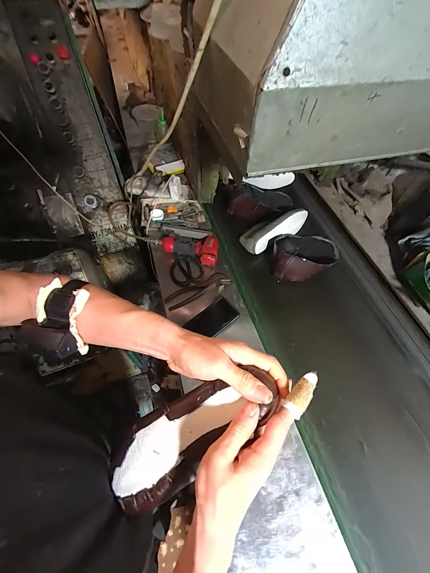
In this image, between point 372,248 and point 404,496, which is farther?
point 372,248

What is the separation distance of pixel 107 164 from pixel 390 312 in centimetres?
138.7

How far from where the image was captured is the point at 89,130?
1.247m

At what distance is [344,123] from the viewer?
428 mm

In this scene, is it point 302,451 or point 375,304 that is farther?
point 375,304

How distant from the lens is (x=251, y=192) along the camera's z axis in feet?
4.157

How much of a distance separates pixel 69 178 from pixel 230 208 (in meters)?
0.700

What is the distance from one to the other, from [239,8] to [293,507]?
0.919m

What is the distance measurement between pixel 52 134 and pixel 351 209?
1.229 m

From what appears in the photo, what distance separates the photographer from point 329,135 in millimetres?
438

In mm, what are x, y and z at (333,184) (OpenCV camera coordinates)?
(573, -493, 1230)

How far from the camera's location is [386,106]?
422mm

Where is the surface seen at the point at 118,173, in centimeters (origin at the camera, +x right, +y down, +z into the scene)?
(-50.0, -58.2, 131.7)

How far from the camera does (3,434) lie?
22.9 cm

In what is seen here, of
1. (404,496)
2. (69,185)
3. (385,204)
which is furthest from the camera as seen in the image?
(69,185)

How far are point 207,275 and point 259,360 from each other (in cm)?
53.0

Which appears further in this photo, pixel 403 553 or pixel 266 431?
pixel 403 553

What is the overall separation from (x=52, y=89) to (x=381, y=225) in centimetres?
148.5

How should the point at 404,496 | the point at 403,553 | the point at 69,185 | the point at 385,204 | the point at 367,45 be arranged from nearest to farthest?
the point at 367,45 < the point at 403,553 < the point at 404,496 < the point at 385,204 < the point at 69,185

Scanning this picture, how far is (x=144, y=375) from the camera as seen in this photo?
146.9 cm

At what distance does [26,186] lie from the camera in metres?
0.928

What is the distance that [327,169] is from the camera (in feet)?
3.840

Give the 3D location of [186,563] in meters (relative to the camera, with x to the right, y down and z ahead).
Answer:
(-0.026, 0.256, 0.235)
